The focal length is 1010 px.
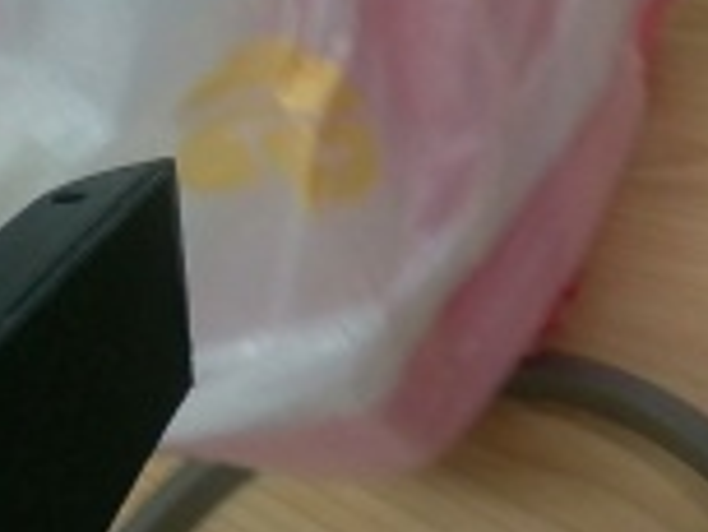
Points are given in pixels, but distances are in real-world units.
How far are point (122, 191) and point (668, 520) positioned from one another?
0.621ft

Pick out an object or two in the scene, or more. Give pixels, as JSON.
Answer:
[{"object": "bag", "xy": [460, 136]}]

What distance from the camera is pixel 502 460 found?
0.270 metres

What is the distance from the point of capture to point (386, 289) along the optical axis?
0.598 ft

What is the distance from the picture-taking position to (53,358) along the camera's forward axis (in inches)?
3.14

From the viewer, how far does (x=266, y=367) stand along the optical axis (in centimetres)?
18.7

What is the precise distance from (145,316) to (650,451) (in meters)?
0.189

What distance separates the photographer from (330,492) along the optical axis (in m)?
0.287

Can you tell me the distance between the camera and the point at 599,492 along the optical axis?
25.4 cm

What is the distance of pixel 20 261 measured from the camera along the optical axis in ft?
0.274

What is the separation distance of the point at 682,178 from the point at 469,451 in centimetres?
10.5

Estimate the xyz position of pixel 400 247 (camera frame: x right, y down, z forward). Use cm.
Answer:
(0.9, -0.3, 18.2)

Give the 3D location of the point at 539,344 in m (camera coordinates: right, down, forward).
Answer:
(0.053, 0.022, 0.284)

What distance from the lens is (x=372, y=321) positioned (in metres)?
0.182
